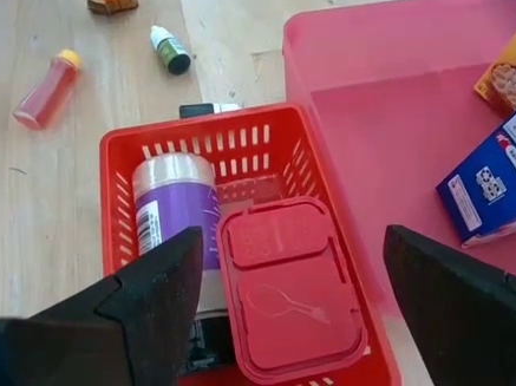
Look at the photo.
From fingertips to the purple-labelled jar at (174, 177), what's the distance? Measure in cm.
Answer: 10.9cm
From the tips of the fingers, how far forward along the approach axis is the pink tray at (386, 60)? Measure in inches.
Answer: 8.1in
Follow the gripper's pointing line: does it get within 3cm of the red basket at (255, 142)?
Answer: yes
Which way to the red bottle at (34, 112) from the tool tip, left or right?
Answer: left
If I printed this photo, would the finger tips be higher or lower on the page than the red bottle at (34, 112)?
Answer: lower
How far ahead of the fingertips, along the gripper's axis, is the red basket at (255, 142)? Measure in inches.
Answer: 4.9in
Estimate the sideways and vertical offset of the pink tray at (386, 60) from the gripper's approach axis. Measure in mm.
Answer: right 89mm, up 36mm
